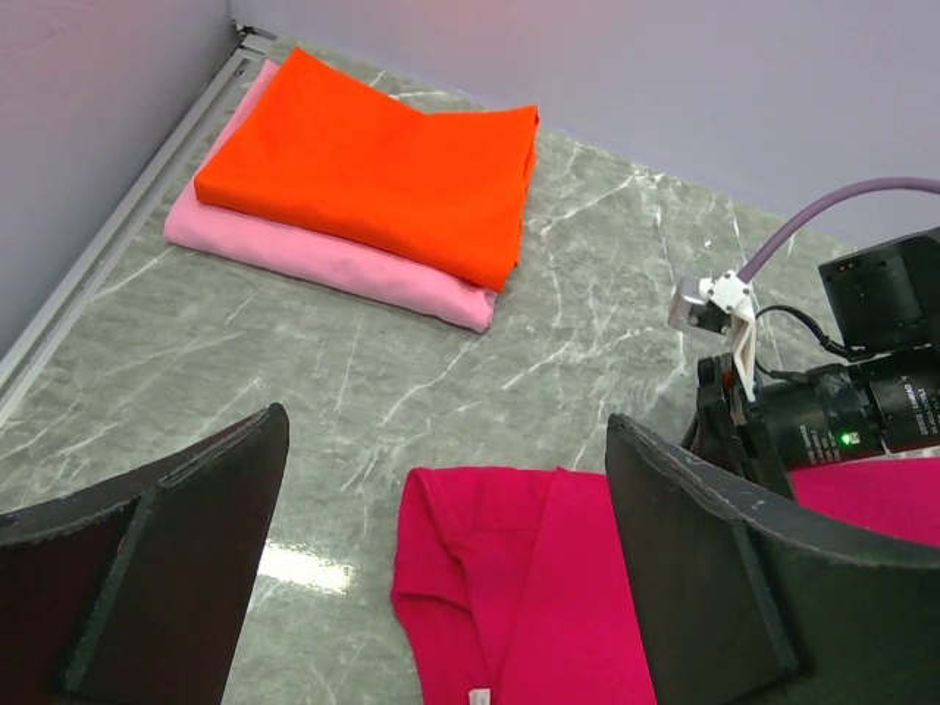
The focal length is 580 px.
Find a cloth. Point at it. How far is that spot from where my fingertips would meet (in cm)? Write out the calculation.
Where the fingertips would meet: at (445, 424), depth ≈ 14.9 cm
Cloth: at (334, 157), depth ≈ 48.1 cm
Ahead = object depth - fingertip depth = 48.1 - 14.9 = 33.2 cm
Right of the fingertips ≈ -10.6 cm
Down from the fingertips ≈ -18.4 cm
Total distance = √(ahead² + right² + down²) = √(33.2² + (-10.6)² + (-18.4)²) = 39.4 cm
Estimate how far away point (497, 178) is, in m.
0.489
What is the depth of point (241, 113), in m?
0.500
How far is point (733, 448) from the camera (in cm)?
35.3
